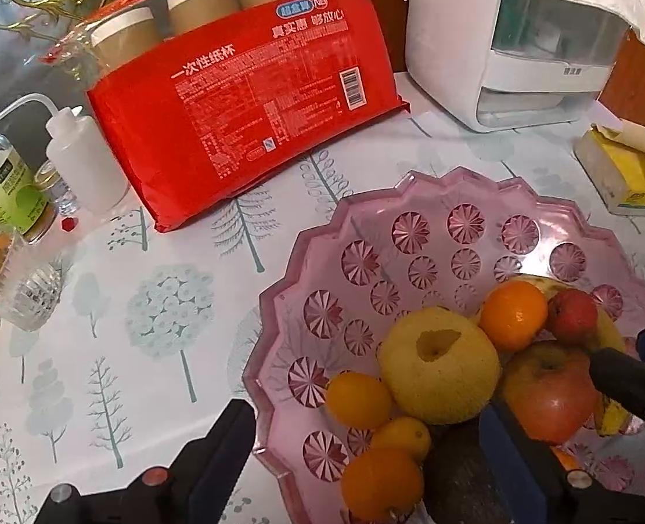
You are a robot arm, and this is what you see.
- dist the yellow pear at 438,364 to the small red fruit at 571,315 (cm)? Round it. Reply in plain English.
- The distance from the yellow pear at 438,364 to the small red fruit at 571,315 is 9 centimeters.
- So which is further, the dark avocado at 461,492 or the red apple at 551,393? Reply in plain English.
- Given the dark avocado at 461,492 and the red apple at 551,393, the farther one from the lens is the red apple.
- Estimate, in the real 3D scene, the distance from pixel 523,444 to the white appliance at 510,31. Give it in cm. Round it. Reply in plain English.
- The actual distance between pixel 523,444 and the white appliance at 510,31 is close to 34 centimeters.
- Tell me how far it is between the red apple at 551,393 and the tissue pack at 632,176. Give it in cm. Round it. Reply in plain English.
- The actual distance between the red apple at 551,393 and the tissue pack at 632,176 is close to 28 centimeters.
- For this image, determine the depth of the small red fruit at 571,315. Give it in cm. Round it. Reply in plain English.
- From where the picture was taken, the small red fruit at 571,315 is about 17 centimeters away.
